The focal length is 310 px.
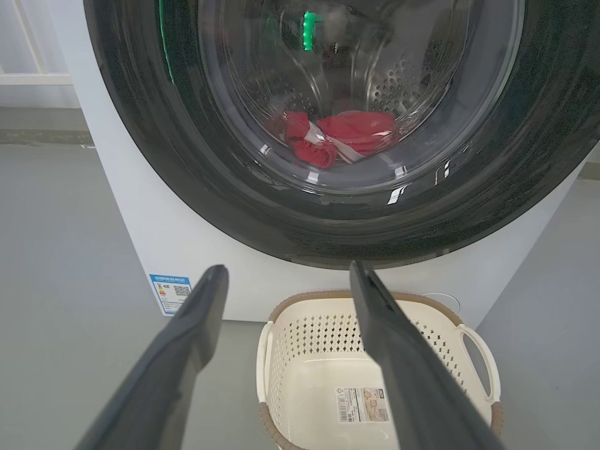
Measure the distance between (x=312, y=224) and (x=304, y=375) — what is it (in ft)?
0.93

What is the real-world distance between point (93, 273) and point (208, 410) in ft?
1.30

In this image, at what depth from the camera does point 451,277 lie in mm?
463

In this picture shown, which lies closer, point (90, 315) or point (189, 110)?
point (189, 110)

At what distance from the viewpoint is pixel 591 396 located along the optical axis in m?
0.49

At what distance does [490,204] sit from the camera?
0.32 meters

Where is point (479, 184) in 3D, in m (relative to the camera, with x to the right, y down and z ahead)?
(0.186, -0.042, 0.316)

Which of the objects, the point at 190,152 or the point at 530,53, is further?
the point at 190,152

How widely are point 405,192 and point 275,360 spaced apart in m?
0.29

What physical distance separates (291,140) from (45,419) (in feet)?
1.77

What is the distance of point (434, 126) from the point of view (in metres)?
0.36

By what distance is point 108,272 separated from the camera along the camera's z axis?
0.65m

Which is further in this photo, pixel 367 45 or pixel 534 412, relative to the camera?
pixel 534 412

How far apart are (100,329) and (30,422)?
16.0cm

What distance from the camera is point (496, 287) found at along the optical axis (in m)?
0.47

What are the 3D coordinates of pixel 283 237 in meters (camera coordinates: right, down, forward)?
(-0.020, 0.016, 0.377)

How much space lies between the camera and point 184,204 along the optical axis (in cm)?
40.0

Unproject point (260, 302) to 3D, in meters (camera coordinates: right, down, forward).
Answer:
(-0.068, 0.134, 0.526)

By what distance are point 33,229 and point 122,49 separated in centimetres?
71.6

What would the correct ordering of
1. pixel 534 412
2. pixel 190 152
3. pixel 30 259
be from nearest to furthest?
pixel 190 152
pixel 534 412
pixel 30 259

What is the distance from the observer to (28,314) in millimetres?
563

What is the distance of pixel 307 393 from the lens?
0.48 metres

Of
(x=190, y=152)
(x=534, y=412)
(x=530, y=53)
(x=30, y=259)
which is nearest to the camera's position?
(x=530, y=53)
